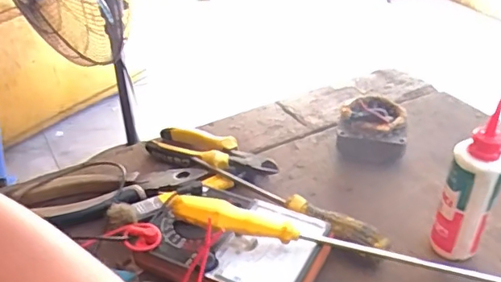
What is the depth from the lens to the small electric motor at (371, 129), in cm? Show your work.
Edge pixels: (337, 131), (407, 131)
Physical size across the view ~ 8.0 cm
Size in pixels = 407 - 337 = 70 px
Focal length ~ 530 px
Depth = focal length * physical size / size in pixels = 530 * 8.0 / 70 = 60.6 cm
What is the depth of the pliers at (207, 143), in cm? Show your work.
Edge pixels: (145, 148), (275, 161)
Physical size across the view ~ 14.5 cm
Size in pixels = sqrt((275 - 145)**2 + (161 - 148)**2) = 131 px
Depth = focal length * physical size / size in pixels = 530 * 14.5 / 131 = 58.7 cm
